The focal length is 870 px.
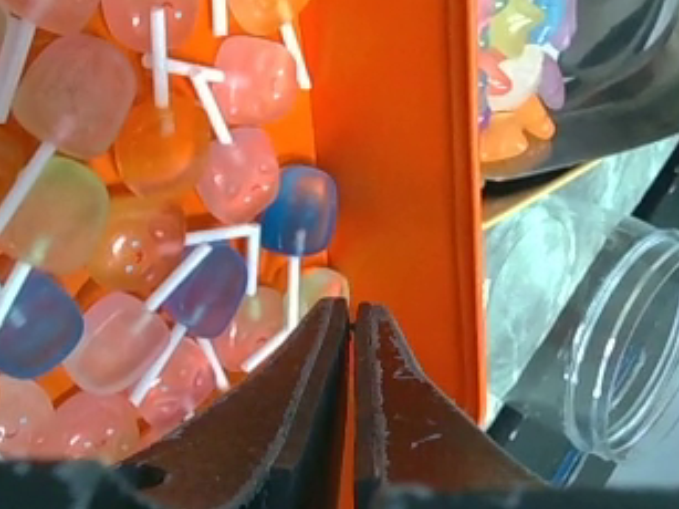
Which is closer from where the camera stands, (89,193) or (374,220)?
(89,193)

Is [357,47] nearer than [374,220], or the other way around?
[357,47]

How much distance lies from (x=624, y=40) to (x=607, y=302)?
0.084m

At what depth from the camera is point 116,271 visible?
0.188m

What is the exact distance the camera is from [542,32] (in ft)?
0.725

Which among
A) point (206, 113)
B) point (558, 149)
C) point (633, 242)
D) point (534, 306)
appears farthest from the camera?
point (534, 306)

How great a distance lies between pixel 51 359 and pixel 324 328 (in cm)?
7.9

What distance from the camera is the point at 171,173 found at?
188 mm

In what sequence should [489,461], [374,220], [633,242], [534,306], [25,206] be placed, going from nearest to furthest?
[489,461]
[25,206]
[374,220]
[633,242]
[534,306]

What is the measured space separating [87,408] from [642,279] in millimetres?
181

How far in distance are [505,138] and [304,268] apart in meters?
0.062

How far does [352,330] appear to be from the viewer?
130 mm

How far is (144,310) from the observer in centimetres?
19.7

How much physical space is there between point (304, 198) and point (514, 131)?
0.058 meters

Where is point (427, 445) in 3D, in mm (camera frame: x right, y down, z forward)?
(9, 19, 85)

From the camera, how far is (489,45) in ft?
0.676

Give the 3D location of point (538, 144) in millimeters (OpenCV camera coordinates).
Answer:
(55, -30, 235)

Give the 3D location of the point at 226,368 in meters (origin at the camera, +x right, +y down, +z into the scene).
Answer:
(-0.028, 0.028, 0.220)

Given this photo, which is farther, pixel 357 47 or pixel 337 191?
pixel 337 191

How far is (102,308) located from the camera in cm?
19.1

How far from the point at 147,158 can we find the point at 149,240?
0.019m

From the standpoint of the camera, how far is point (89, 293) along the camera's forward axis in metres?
0.188

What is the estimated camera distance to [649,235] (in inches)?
11.36
